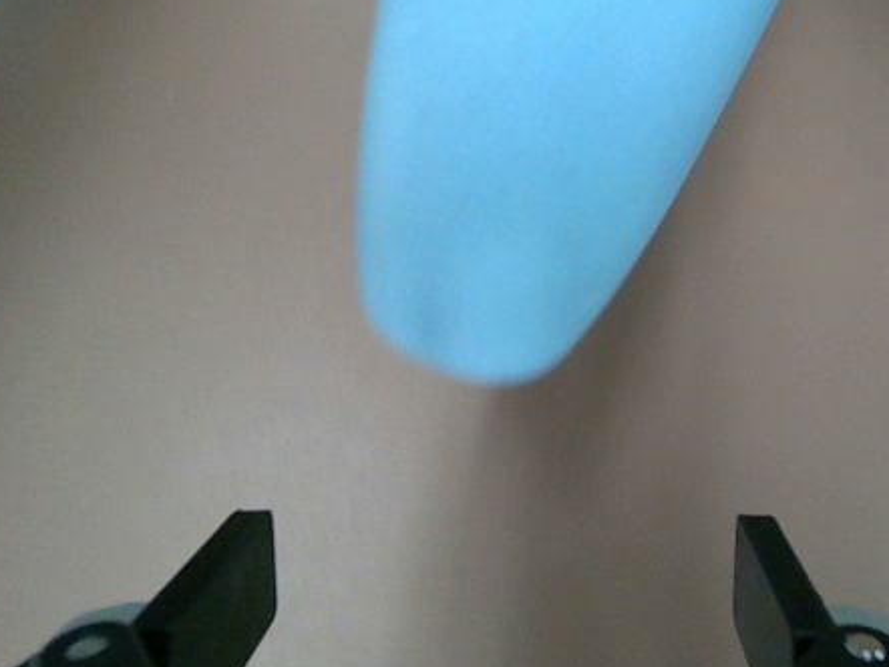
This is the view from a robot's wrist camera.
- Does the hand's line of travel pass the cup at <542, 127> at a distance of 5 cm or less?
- nope
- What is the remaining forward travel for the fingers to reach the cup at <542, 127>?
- Close to 31 mm.
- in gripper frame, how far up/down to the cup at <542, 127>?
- The gripper should go 85 mm up.
